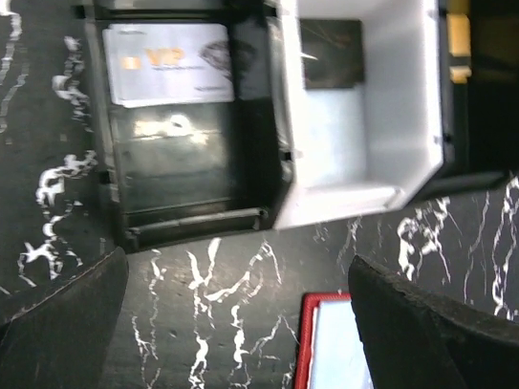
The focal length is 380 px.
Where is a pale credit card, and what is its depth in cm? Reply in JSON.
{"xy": [165, 63], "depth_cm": 28.2}
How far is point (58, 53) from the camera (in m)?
0.266
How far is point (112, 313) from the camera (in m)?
0.132
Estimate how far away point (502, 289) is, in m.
0.418
